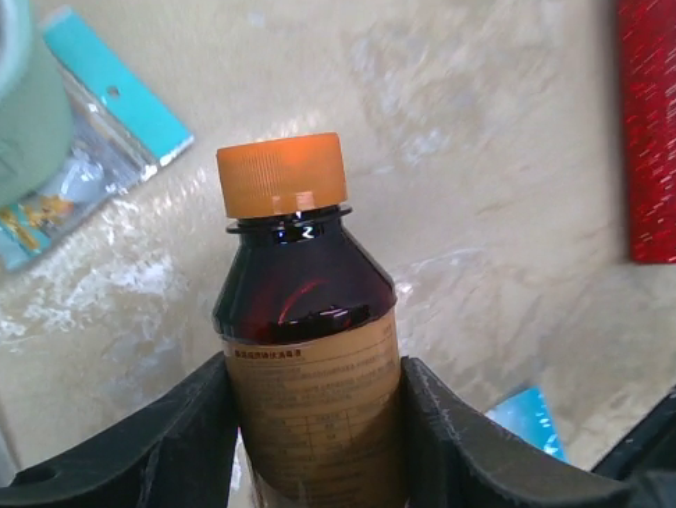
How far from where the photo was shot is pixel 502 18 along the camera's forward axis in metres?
0.33

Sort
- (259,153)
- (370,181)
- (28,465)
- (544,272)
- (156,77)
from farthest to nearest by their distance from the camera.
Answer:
(544,272) → (370,181) → (156,77) → (28,465) → (259,153)

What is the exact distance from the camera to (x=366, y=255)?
0.418ft

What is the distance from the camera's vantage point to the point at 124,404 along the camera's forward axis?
24.4 cm

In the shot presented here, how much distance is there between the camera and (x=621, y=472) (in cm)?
33.1

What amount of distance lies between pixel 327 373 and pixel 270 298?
0.02m

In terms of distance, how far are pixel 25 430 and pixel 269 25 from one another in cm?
22.1

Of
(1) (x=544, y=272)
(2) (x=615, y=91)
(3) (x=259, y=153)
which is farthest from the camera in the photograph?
(2) (x=615, y=91)

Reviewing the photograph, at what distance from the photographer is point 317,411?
11.5 cm

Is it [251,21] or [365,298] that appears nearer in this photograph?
[365,298]

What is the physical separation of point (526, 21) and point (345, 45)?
12.3 cm

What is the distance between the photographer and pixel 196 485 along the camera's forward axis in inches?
3.90

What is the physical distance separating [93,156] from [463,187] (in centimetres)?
19.2

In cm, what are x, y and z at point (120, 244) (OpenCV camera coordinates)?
(-9.9, -0.4, 24.8)

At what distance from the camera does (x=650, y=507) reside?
1.37 inches

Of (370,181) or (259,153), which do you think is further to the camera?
(370,181)

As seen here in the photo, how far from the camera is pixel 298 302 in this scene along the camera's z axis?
4.44 inches

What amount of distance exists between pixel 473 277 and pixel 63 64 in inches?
9.10

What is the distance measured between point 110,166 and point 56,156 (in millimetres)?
28

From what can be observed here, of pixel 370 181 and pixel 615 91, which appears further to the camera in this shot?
pixel 615 91

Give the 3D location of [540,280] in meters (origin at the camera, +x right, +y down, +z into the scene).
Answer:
(0.123, 0.016, 0.325)

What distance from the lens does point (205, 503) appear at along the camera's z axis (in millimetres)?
105

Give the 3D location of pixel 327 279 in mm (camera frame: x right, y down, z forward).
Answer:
(-2, 5, 115)
